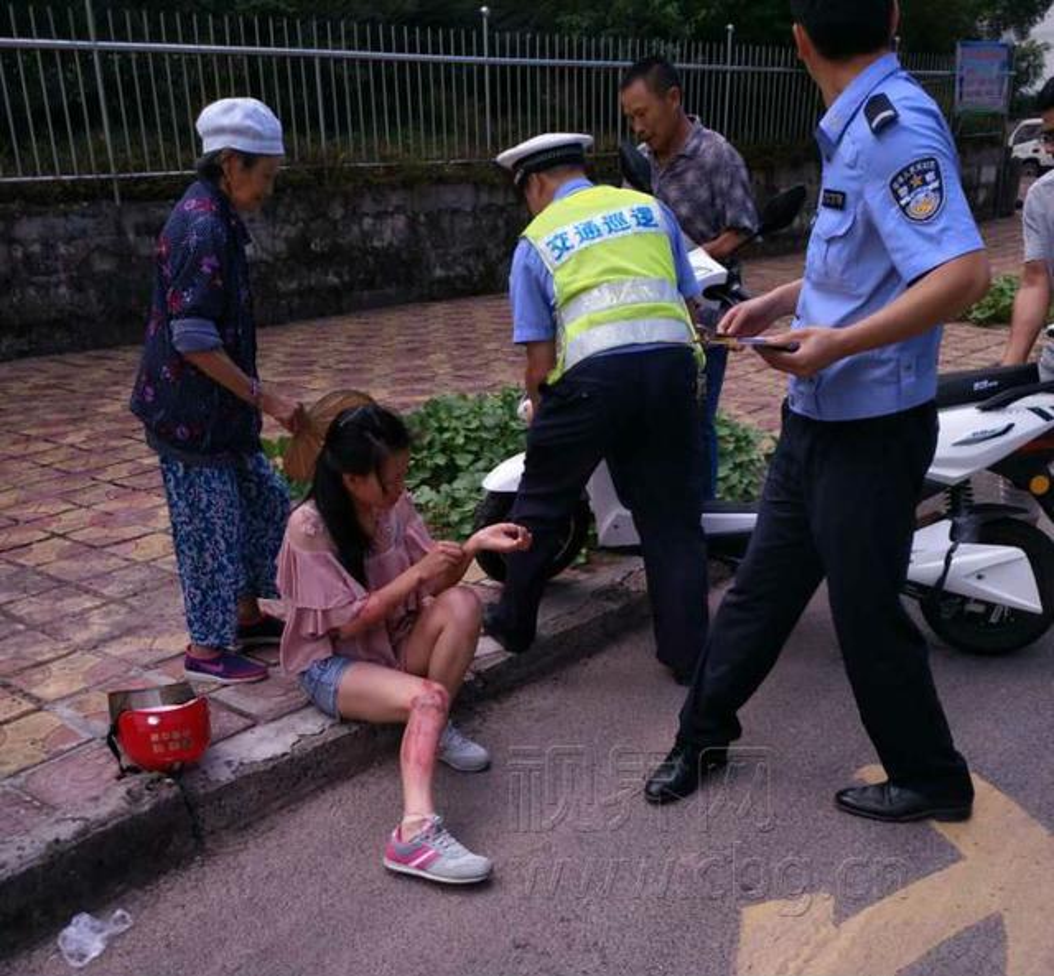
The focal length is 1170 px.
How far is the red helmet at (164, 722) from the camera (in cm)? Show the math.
Opposite edges: (106, 734), (211, 733)
True span ≈ 24.9 cm
Span in pixels = √((211 - 106)² + (734 - 733)²) = 105 px
Depth = focal length × true span / span in pixels = 1170 × 24.9 / 105 = 277.5 cm
